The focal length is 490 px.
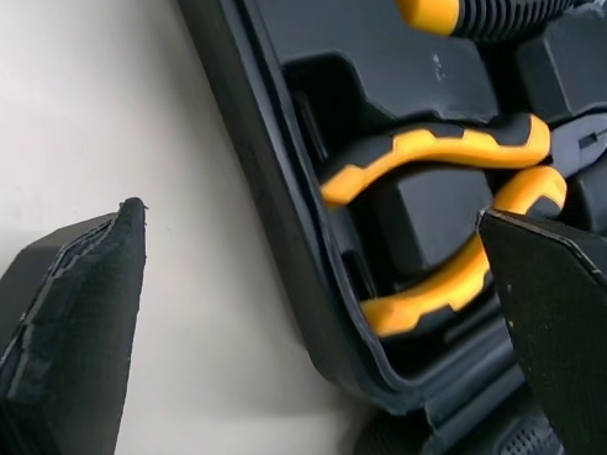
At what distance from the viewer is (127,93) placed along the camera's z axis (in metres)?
0.111

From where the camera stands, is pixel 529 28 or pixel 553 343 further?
pixel 529 28

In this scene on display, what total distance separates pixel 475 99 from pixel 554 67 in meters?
0.043

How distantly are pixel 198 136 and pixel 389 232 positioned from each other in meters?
0.054

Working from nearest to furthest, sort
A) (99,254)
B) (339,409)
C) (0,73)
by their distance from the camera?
(99,254)
(0,73)
(339,409)

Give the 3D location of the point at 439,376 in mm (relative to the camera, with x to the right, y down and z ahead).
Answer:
(33, 36, 120)

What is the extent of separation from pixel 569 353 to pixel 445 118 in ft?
0.259

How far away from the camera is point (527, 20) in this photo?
15.7 cm

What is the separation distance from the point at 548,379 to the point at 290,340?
6.3 centimetres

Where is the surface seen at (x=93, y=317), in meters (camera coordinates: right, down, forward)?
(-0.030, 0.013, 0.068)

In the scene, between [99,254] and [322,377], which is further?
[322,377]

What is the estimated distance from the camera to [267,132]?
10.4 centimetres

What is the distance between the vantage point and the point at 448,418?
0.124 m

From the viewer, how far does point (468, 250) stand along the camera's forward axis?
0.129 m

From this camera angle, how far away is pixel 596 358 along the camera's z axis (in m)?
0.068

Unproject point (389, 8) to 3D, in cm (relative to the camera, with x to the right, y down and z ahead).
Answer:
(2.3, -6.0, 13.1)

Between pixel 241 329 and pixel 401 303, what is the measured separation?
0.039 m

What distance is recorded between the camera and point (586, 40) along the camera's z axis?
17.5 centimetres

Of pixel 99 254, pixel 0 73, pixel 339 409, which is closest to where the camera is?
pixel 99 254

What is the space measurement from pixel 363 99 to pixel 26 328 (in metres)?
0.092

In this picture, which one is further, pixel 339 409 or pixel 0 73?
pixel 339 409

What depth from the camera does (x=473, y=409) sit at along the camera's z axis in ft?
0.418

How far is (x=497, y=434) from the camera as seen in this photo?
0.127 m
